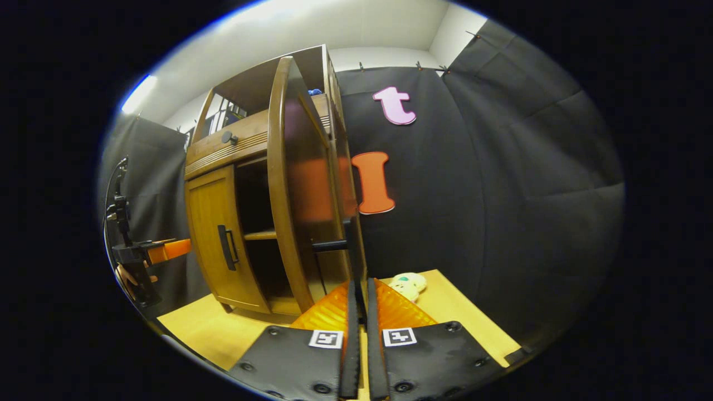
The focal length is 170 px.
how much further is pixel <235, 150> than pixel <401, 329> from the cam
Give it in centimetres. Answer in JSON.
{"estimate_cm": 22.2}
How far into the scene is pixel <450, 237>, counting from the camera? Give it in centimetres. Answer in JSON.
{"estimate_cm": 69.3}
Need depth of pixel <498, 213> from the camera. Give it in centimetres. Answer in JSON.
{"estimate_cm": 58.9}
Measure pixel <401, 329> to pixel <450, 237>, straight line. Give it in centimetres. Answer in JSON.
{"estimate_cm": 76.1}
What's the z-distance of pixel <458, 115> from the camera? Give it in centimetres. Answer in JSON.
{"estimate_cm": 57.8}
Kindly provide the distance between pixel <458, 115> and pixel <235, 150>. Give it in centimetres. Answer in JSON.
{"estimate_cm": 95.2}
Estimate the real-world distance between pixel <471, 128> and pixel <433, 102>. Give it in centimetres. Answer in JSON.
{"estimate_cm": 24.7}
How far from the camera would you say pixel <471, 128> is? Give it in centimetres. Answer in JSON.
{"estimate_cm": 57.1}
